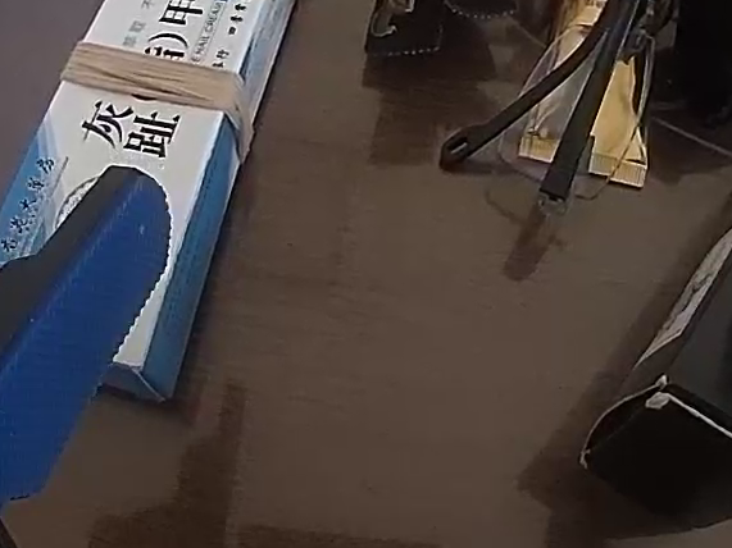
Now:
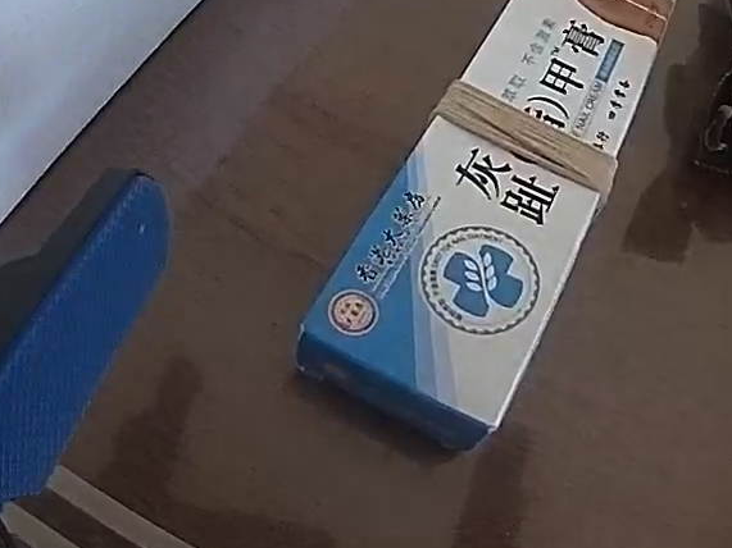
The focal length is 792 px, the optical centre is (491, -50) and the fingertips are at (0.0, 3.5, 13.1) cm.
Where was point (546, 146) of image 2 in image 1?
[166, 80]
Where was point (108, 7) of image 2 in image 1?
out of view
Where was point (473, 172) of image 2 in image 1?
[98, 124]
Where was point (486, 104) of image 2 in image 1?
[106, 56]
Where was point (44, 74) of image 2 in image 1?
out of view
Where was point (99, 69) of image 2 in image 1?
out of view
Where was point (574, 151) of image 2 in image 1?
[194, 77]
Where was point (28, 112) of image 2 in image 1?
out of view
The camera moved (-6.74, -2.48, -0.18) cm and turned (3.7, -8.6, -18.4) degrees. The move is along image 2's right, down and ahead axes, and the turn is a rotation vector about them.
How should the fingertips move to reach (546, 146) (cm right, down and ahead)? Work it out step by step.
In image 1: (166, 80)
Lens distortion: too large to triangulate
Depth ≈ 17.3 cm
Right of the camera = (x − centre x) × depth / focal length = (546 − 491) × 17.3 / 792 = 1.2 cm
Down from the camera = (y − centre y) × depth / focal length = (146 − (-50)) × 17.3 / 792 = 4.3 cm
From the fingertips = (right, down, depth) − fingertips = (1.2, 4.3, 17.3) − (0.0, 3.5, 13.1) = (1.2, 0.8, 4.2) cm
If I closed now, would that point be between the fingertips? no
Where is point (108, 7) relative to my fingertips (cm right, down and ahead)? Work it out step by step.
In image 1: out of view, so can't triangulate
Depth ≈ 15.3 cm
Right of the camera ≈ -8.1 cm
Down from the camera ≈ 1.2 cm
From the fingertips = (right, down, depth) − fingertips = (-8.1, 1.2, 15.3) − (0.0, 3.5, 13.1) = (-8.1, -2.3, 2.2) cm
If I closed now, would that point be between the fingertips? no
